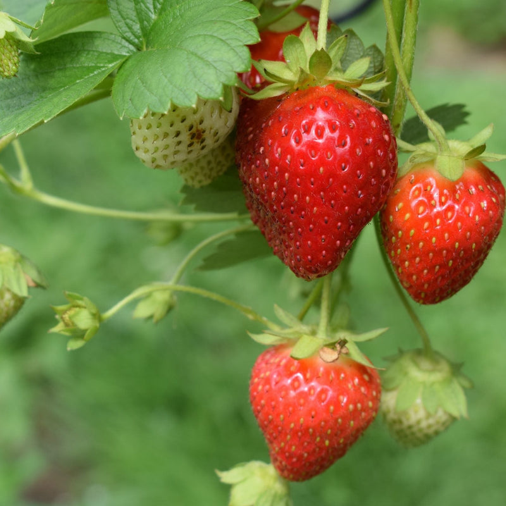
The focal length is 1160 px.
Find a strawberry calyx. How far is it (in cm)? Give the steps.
Location: (324, 66)
Opposite edges: (257, 68), (382, 63)
Apparent size = √((382 - 257)² + (68 - 63)²) = 125 px
Real size ≈ 2.6 cm
Depth = focal length × real size / apparent size = 1160 × 2.6 / 125 = 24.1 cm
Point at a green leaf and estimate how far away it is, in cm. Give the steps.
Location: (237, 251)
Opposite edges: (198, 267), (265, 241)
Apparent size = √((265 - 198)² + (267 - 241)²) = 72 px
Real size ≈ 1.9 cm
Depth = focal length × real size / apparent size = 1160 × 1.9 / 72 = 30.6 cm
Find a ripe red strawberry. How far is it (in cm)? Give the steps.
Location: (314, 172)
Opposite edges: (312, 278), (315, 86)
Apparent size = √((315 - 312)² + (278 - 86)²) = 192 px
Real size ≈ 4.0 cm
Depth = focal length × real size / apparent size = 1160 × 4.0 / 192 = 24.2 cm
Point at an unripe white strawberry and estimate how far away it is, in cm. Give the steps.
Location: (182, 132)
Opposite edges: (134, 150), (238, 112)
Apparent size = √((238 - 134)² + (150 - 112)²) = 111 px
Real size ≈ 2.3 cm
Depth = focal length × real size / apparent size = 1160 × 2.3 / 111 = 24.0 cm
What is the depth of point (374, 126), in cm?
23.5
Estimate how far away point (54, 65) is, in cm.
24.3
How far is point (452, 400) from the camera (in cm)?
29.7
